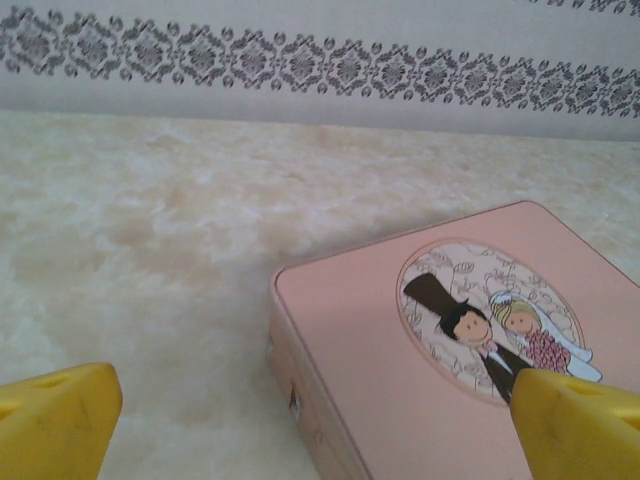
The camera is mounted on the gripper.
In the actual world, the point at (x=335, y=147) is how far from the point at (x=476, y=160)? Use mm. Reply in plain English. -> The segment joining the point at (x=335, y=147) and the point at (x=476, y=160) has a length of 191 mm.
In the actual world, the point at (x=63, y=223) is how far from the point at (x=317, y=243)? Use mm. Reply in plain English. -> The straight-line distance between the point at (x=63, y=223) and the point at (x=317, y=243) is 231 mm.
Any idea how far the point at (x=157, y=237) is from the point at (x=590, y=172)? Use mm. Reply in plain English. -> The segment joining the point at (x=157, y=237) and the point at (x=590, y=172) has a length of 568 mm.
Is the point at (x=476, y=160) set back farther from the camera than the point at (x=63, y=223)? -> Yes.
Please verify whether the lens is less than 240 mm from the point at (x=157, y=237). -> No.
